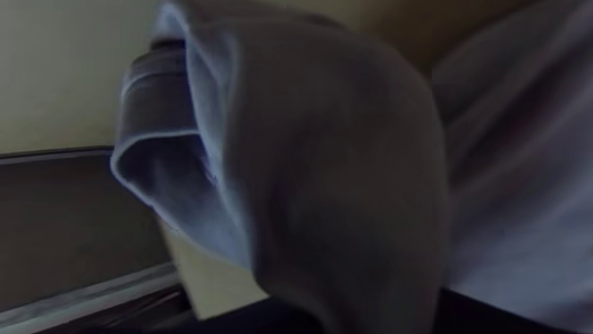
Is the point at (413,190) more remote from the camera than the point at (127,273)? nope
How much more depth does the point at (474,6) have than the point at (335,134) (centimetres)? A rough figure will do. Use a full sentence. Along the viewing axis, the point at (474,6) lies beyond the point at (335,134) by 11 cm.
Which is nearer to us in this shot, the point at (96,42) or the point at (254,190)? Use a full sentence. Looking at the point at (96,42) and the point at (254,190), what sits nearer the lens is the point at (254,190).
what depth is the point at (271,93) at
Measure in centimetres. A rough figure will do. Use a full sentence. The estimated depth of the point at (271,93) from the camera is 10 cm.
Kindly provide the distance between the point at (413,190) and the point at (96,42). Measure in centimetres. A rough figure will do. Use a full sentence. The real-world distance between the point at (413,190) and the point at (96,42) is approximately 40 cm.
Could you tell me how far apart the point at (335,134) and the point at (127,273) really are (centimetres)? A rough figure will do. Use a full sentence. distance from the point at (335,134) to the point at (127,273) is roughly 60 cm
In three-dimensional space, how far apart are the point at (474,6) and the point at (254,190) (centimetres)? A rough figure will do. Use a full sentence. Taking depth into account, the point at (474,6) and the point at (254,190) are 19 cm apart.
